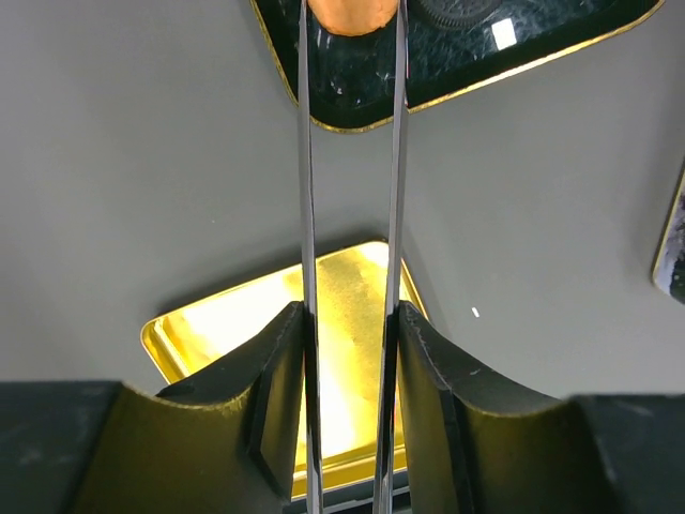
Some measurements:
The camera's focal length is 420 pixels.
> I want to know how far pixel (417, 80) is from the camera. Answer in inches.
Depth: 8.3 inches.
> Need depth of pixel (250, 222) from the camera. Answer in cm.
Roughly 24.6 centimetres.
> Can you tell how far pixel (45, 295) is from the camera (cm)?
That's 26.8 centimetres.
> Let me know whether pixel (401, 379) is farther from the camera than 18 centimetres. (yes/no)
No.
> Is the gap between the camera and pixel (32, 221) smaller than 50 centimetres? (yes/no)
Yes.
